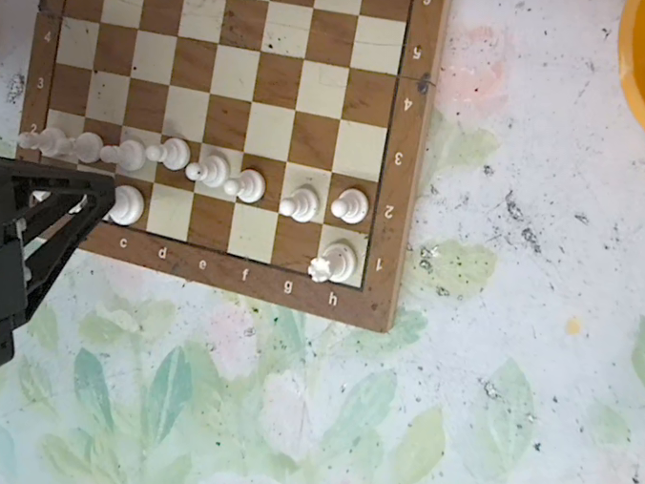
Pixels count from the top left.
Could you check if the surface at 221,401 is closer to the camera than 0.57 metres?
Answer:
Yes.
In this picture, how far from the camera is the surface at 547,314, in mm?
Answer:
About 307 millimetres.
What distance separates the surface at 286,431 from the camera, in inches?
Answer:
About 14.5 inches.
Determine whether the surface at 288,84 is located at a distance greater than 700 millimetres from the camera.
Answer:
No.
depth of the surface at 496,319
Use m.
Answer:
About 0.317 metres.
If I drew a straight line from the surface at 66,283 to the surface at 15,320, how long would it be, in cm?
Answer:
About 15.5 centimetres.
